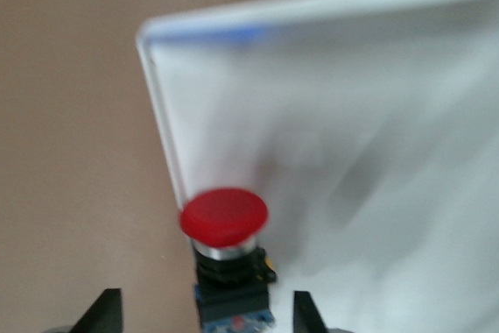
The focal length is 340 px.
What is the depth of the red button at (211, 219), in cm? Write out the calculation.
Actual span ~ 6.4 cm
Edge pixels: (180, 224), (267, 211)
Span in pixels = sqrt((267 - 180)**2 + (224 - 211)**2) = 88 px
Depth = focal length * actual span / span in pixels = 340 * 6.4 / 88 = 24.7 cm
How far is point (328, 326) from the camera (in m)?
0.35
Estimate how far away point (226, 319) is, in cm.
25.5
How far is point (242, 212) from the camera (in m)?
0.24
